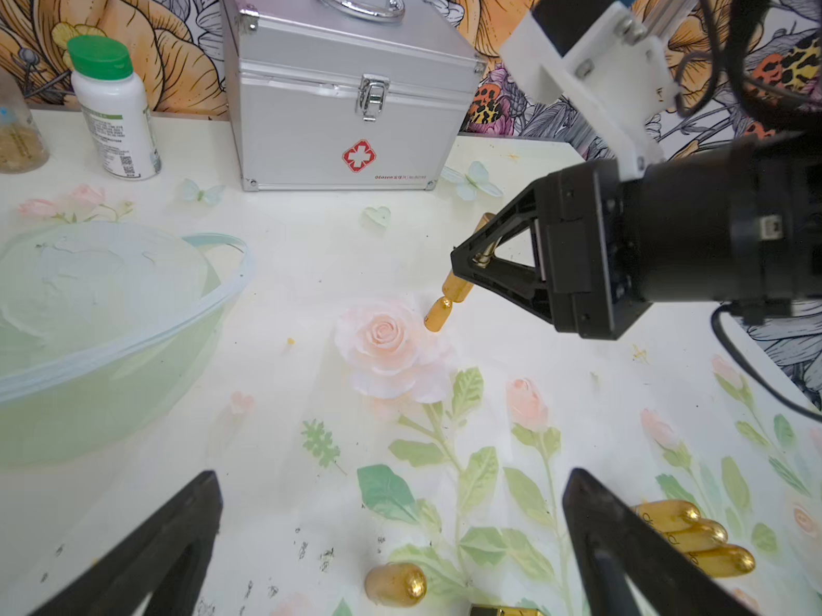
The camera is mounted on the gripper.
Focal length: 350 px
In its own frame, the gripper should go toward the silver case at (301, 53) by 8.3 centimetres to the left and 12.5 centimetres up.
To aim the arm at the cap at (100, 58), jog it 23.7 centimetres to the left and 11.9 centimetres up.
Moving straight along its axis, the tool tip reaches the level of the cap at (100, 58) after 26.8 centimetres.
